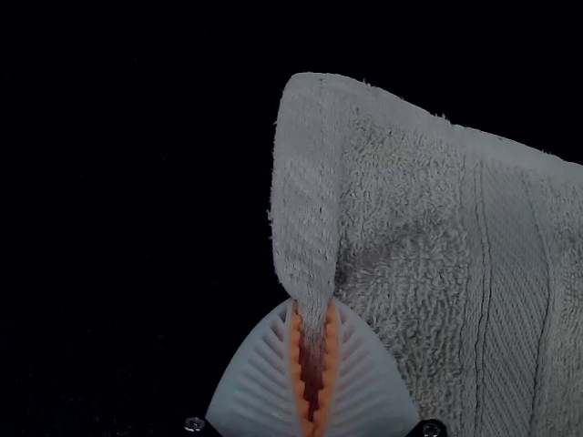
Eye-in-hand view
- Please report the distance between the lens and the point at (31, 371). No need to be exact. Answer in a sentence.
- The picture puts the point at (31, 371) at a depth of 121 millimeters.
